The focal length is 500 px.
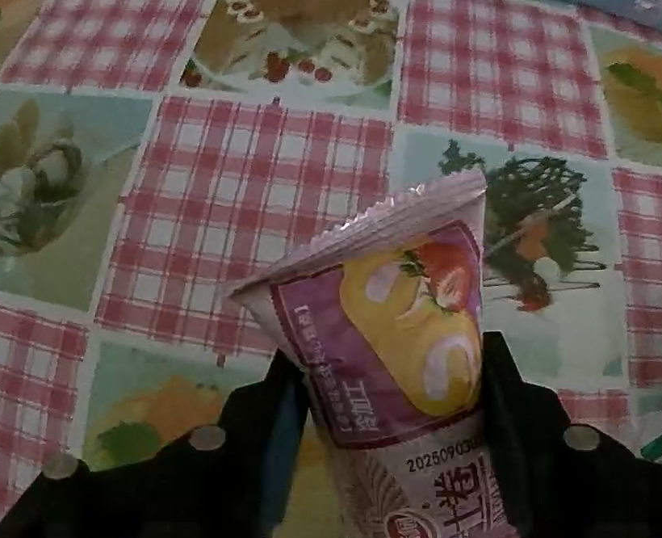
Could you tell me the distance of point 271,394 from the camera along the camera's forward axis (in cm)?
9.8

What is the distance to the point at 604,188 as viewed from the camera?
9.08 inches

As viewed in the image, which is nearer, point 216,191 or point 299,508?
point 299,508

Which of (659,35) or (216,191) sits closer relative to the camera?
(216,191)

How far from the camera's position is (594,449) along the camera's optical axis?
70 millimetres

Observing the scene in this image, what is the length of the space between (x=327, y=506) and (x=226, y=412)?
0.109m

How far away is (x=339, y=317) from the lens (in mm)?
98

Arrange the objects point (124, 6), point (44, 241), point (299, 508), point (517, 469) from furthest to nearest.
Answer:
1. point (124, 6)
2. point (44, 241)
3. point (299, 508)
4. point (517, 469)

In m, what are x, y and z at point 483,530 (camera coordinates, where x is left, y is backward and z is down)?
(-0.036, -0.109, 0.067)

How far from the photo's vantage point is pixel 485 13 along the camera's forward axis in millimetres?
269

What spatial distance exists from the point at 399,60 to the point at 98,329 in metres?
0.204

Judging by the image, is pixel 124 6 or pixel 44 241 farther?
pixel 124 6

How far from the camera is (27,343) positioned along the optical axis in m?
0.195

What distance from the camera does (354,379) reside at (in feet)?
0.319

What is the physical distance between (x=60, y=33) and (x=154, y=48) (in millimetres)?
75

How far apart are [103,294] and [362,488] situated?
151 mm

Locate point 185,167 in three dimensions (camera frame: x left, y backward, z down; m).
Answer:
(0.070, -0.226, -0.047)

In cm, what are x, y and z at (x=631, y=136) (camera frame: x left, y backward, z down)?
(-17.6, -24.4, -7.5)

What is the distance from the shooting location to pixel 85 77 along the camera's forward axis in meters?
0.242

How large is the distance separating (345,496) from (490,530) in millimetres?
39

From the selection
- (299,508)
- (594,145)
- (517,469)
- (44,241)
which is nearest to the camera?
(517,469)

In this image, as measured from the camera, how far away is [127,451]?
18.3cm

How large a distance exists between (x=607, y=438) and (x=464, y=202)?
2.39 inches
